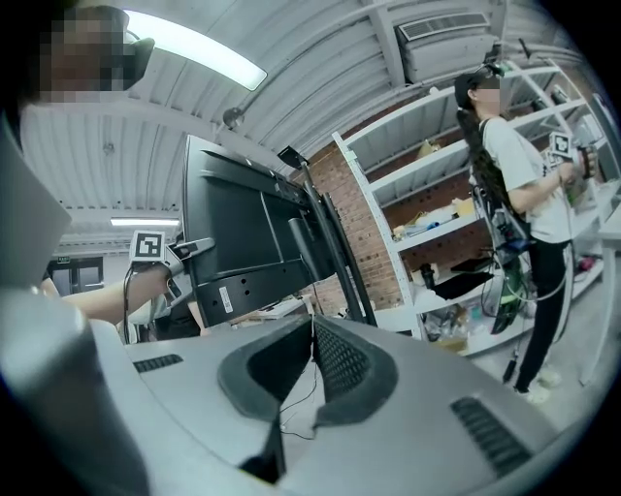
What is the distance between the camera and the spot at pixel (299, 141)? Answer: 194.0 cm
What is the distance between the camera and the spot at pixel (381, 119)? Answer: 78.0 cm
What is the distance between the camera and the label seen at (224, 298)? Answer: 29.7 cm
